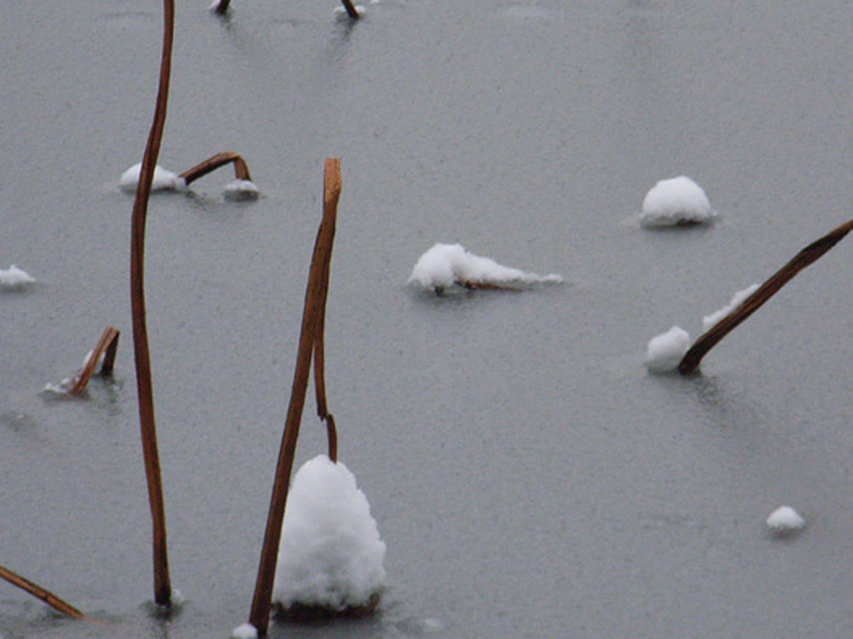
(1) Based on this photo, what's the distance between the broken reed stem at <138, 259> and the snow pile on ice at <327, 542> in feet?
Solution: 0.9
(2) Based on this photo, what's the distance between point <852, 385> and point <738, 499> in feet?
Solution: 0.8
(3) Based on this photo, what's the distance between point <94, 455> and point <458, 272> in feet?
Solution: 1.7
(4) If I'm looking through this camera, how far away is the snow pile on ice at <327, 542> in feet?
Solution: 6.2
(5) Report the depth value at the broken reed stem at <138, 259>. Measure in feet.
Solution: 6.1
